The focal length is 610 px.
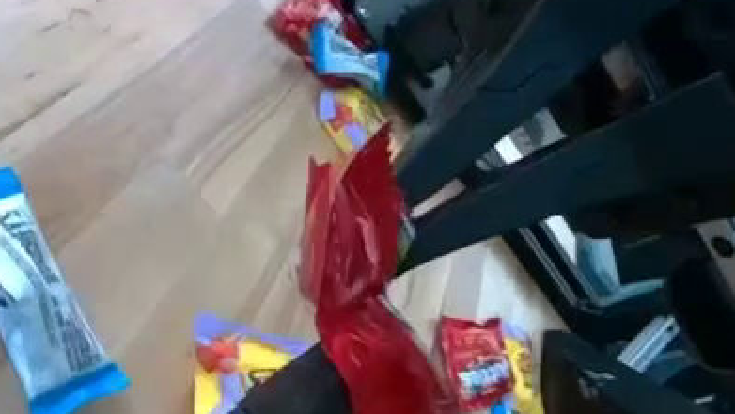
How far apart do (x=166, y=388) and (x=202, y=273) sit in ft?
0.20

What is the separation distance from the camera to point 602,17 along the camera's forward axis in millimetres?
121

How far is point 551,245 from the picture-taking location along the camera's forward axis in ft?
2.15

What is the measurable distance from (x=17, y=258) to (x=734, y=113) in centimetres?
21.7

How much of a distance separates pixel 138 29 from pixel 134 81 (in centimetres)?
3.6

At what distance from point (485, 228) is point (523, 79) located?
0.03 metres

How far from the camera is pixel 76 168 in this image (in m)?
0.27

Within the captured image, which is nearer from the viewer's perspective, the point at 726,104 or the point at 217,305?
the point at 726,104

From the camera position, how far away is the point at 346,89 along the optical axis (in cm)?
45.9

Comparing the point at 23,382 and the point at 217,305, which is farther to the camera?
the point at 217,305

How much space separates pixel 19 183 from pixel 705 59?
229 millimetres

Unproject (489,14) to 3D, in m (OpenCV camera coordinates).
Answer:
(0.030, -0.047, 0.152)

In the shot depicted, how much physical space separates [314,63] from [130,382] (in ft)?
0.91

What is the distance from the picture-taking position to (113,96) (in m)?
0.30

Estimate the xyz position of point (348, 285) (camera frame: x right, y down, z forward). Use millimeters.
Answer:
(-3, 11, 89)

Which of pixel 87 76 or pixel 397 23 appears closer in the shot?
pixel 87 76

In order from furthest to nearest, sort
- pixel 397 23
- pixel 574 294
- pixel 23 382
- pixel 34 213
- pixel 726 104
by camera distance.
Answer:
pixel 574 294 > pixel 397 23 > pixel 34 213 > pixel 23 382 > pixel 726 104

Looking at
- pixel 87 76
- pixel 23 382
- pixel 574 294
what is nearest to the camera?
pixel 23 382

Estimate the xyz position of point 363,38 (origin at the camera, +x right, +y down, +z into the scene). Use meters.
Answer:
(-0.002, -0.133, 0.497)

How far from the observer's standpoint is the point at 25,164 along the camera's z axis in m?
0.25

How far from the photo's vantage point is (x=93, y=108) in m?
0.29

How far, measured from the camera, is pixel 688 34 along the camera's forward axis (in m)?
0.13

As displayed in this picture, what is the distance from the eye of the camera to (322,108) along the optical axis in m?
0.43
